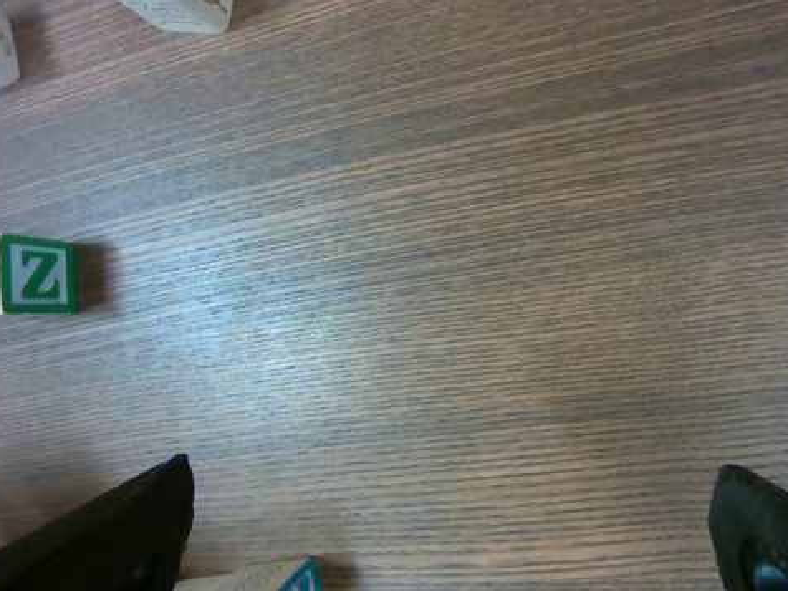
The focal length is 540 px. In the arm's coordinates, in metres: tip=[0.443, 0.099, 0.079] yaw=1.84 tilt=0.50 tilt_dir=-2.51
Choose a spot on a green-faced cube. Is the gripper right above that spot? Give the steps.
Green-faced cube: pixel (2, 272)
Where the gripper would land: (502, 406)
Gap right in the image: about -0.178 m
Gap up in the image: about 0.045 m
Image right, in the arm's axes = (cos(yaw), sin(yaw)) = (cos(1.84), sin(1.84)) = (-0.266, 0.964)
Image up, in the arm's axes = (-sin(yaw), cos(yaw)) = (-0.964, -0.266)
Move = gap right * image right + gap up * image up = -0.178 * (-0.266, 0.964) + 0.045 * (-0.964, -0.266) = (0.004, -0.184) m
Target = tip + move = (0.443, 0.099) + (0.004, -0.184) = (0.447, -0.085) m
Length of the move = sqrt(0.004^2 + (-0.184)^2) = 0.184 m
Lined up (within 0.02 m)? 0.184 >= 0.02, so no
